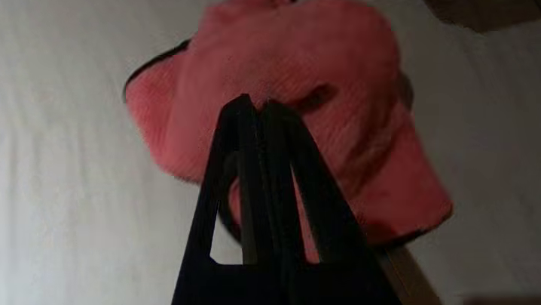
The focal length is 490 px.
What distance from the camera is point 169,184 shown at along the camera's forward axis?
0.296 m

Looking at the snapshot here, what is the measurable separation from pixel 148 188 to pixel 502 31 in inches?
9.71

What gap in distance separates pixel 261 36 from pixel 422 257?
0.490ft

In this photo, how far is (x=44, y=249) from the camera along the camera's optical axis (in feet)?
0.935

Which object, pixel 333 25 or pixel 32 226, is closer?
pixel 333 25

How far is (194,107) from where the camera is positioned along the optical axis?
25.3cm

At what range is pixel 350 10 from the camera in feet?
0.777

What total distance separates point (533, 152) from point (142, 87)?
0.236 m

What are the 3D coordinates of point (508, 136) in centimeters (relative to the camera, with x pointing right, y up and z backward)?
(14.0, 1.0, -30.0)

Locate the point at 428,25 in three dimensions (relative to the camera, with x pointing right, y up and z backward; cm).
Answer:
(10.2, 8.4, -32.6)

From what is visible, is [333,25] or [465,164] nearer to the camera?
[333,25]

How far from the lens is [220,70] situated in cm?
24.0

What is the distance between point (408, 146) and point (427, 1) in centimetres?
11.8

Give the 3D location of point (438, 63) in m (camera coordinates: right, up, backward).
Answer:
(0.105, 0.057, -0.317)

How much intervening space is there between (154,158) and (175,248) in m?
0.055

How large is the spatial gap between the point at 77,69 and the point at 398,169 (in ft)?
0.729

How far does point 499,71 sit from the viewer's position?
1.029 feet

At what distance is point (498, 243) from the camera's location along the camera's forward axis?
280 mm

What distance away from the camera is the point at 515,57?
316 mm

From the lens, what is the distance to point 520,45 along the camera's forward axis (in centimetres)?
31.8

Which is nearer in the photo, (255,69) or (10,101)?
(255,69)
